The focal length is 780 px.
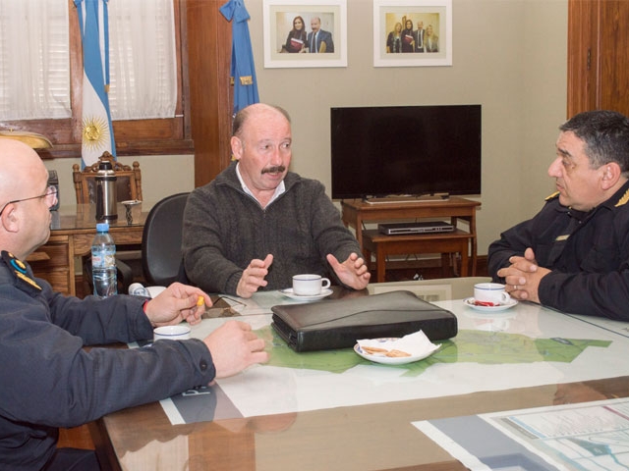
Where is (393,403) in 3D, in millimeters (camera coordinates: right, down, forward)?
(138, 294, 1365)

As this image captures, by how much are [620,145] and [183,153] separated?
15.1 feet

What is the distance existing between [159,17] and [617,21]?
3430 mm

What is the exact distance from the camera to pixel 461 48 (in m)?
6.18

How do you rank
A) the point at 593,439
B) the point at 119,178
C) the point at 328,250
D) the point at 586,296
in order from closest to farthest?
the point at 593,439
the point at 586,296
the point at 328,250
the point at 119,178

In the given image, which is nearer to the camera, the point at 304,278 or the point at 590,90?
the point at 304,278

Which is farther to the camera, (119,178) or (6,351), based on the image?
(119,178)

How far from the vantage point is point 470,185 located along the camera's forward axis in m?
6.06

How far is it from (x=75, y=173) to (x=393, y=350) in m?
3.89

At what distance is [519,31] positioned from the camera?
247 inches

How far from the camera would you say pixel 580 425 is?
1.25 metres

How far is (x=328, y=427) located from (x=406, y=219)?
5086 millimetres

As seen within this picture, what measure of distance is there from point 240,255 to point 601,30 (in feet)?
11.4

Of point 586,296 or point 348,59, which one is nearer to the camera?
point 586,296

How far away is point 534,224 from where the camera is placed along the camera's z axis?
2.59m

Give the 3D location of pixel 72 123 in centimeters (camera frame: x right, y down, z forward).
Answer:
(-193, -89, 618)

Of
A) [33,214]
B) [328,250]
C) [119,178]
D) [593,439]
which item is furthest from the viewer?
[119,178]

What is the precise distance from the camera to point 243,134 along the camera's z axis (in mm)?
2883

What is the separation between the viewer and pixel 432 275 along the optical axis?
6.33 meters

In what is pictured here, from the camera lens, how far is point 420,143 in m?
5.93

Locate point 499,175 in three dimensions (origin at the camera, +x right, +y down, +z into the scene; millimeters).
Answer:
(1506, -491, 6375)

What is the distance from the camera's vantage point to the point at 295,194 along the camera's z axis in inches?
116

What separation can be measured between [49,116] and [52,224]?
2.51 meters
